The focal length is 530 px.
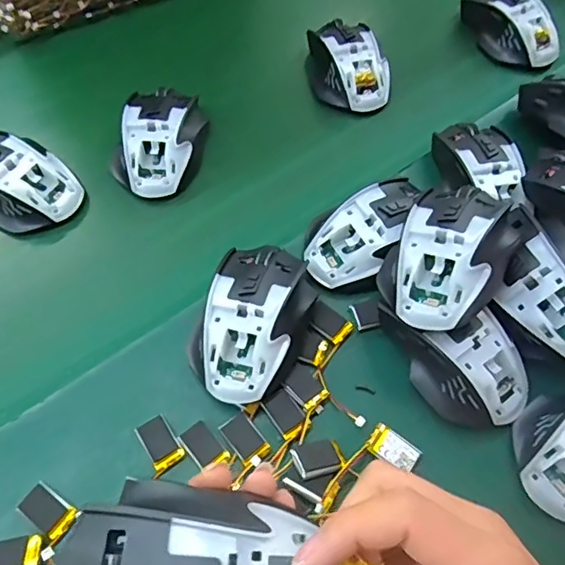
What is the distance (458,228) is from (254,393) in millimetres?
167

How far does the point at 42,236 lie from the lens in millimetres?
445

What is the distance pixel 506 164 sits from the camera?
0.42 meters

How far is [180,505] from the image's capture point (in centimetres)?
21.7

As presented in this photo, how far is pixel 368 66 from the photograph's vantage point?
1.650 ft

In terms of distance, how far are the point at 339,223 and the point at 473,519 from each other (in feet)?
0.78

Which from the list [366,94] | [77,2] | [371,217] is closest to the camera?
[371,217]

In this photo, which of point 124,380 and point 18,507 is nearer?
point 18,507

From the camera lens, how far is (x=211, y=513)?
216 mm

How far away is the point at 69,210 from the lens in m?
0.44

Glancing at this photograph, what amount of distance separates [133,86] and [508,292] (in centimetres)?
69.0

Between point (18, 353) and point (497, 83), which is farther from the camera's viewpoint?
point (497, 83)

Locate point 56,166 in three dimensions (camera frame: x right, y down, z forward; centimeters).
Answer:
(-18.8, -9.6, 44.2)

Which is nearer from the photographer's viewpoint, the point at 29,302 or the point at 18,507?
the point at 18,507

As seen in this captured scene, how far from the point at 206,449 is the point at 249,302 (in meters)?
0.10

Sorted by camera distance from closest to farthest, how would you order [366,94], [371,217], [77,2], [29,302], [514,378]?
[514,378] < [371,217] < [29,302] < [366,94] < [77,2]

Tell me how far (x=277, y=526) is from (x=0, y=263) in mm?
326

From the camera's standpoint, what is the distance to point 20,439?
0.34m

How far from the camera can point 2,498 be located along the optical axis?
0.32 meters

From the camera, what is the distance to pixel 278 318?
34.5 cm

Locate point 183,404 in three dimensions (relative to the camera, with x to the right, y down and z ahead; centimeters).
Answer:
(-6.6, 8.2, 35.9)

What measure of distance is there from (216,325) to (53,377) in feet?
0.57

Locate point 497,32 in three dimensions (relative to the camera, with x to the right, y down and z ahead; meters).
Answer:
(0.220, -0.256, 0.545)
